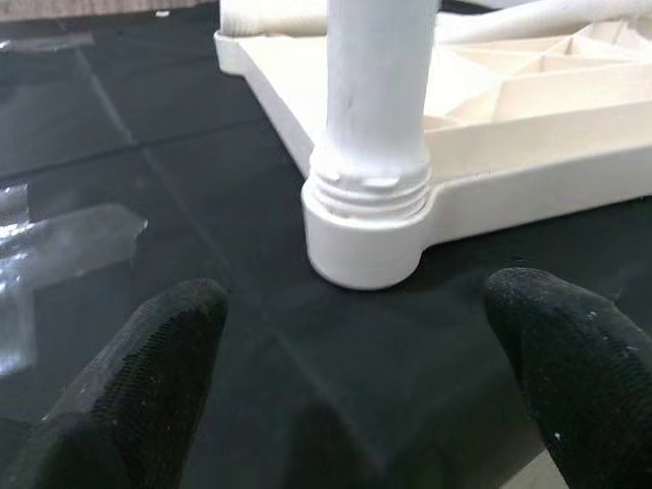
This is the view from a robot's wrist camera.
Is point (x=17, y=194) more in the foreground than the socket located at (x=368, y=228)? nope
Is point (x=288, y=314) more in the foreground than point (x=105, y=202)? yep
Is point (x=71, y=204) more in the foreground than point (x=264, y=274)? nope
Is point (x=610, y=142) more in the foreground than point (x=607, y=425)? nope
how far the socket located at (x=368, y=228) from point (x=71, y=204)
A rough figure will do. 183 millimeters
